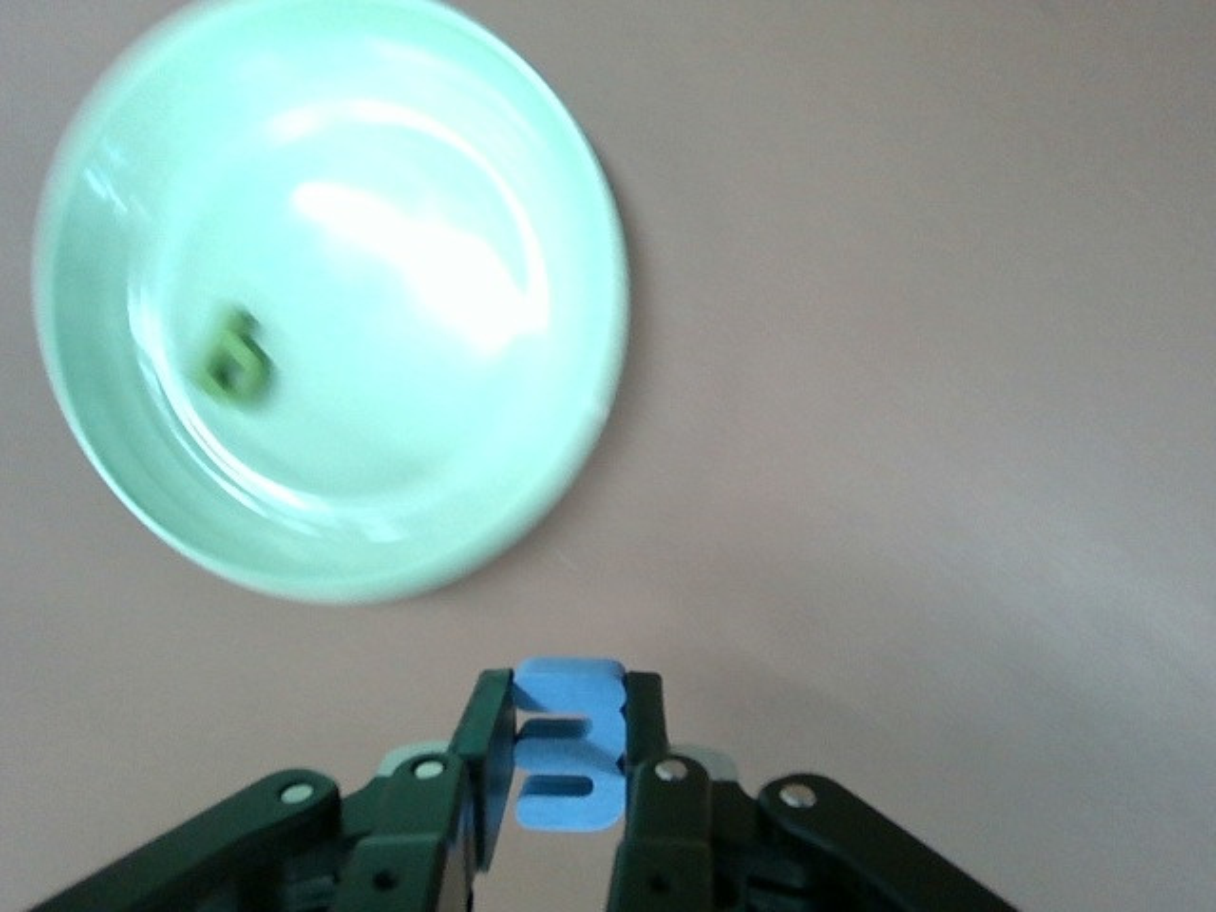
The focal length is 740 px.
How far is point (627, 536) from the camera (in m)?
0.260
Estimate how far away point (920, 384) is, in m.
0.248
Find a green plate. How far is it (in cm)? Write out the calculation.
Location: (331, 285)
Edge pixels: (37, 301), (626, 301)
Span in the image = 626 - 37 = 589 px
Physical span ≈ 20.0 cm
Distance = focal length × physical span / span in the image = 740 × 20.0 / 589 = 25.1 cm
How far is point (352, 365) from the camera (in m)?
0.262
